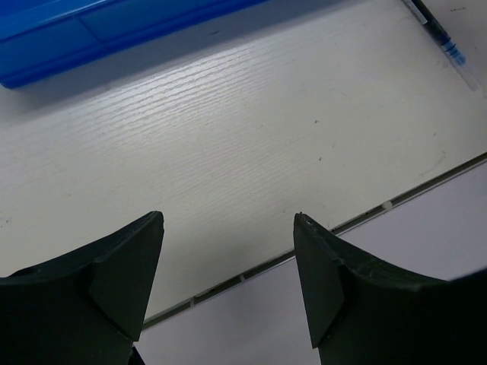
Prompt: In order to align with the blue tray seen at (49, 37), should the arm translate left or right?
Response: left

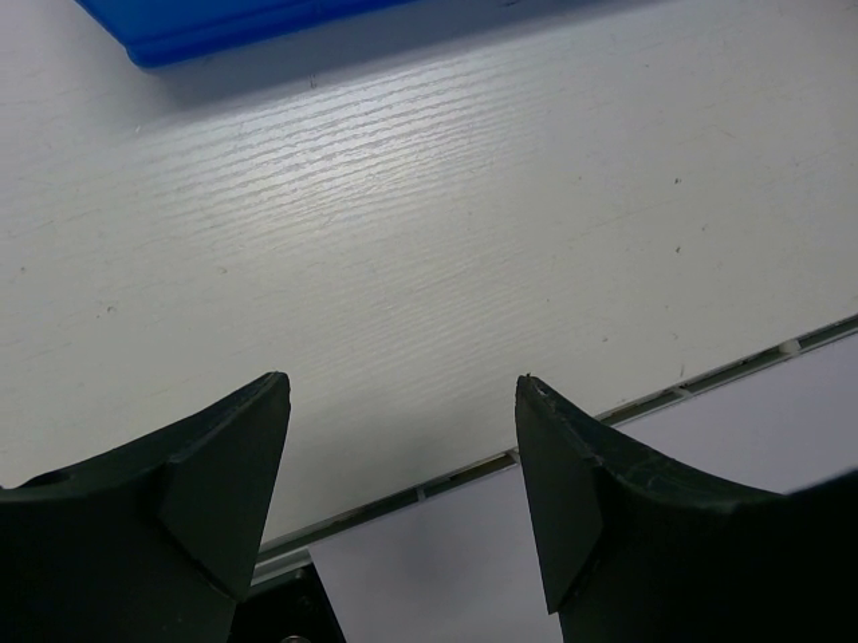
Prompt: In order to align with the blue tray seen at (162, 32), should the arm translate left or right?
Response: left

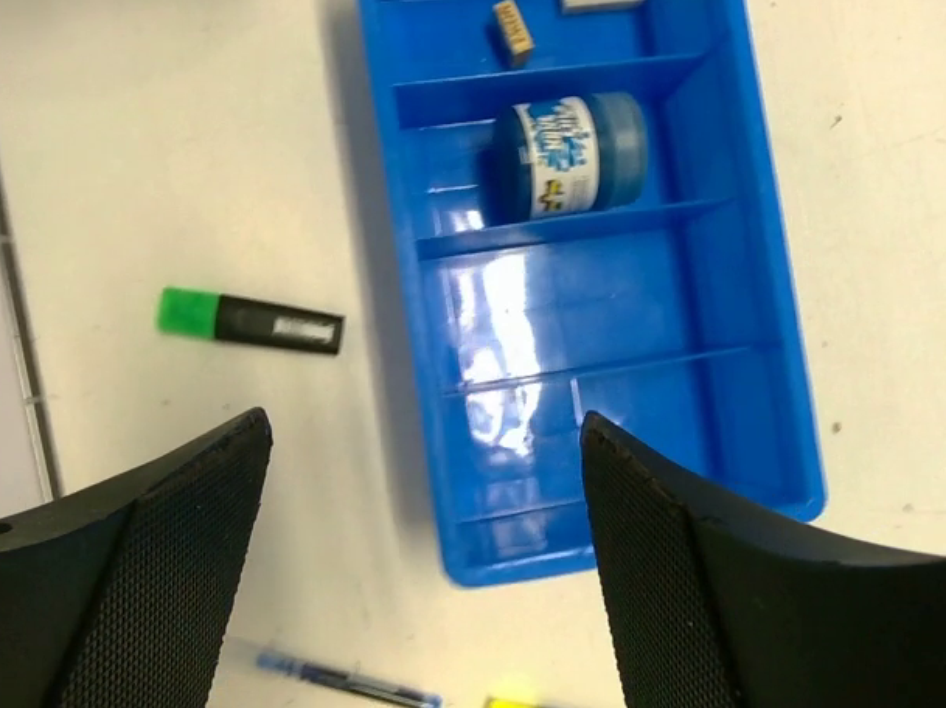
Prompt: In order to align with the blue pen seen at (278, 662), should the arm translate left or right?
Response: left

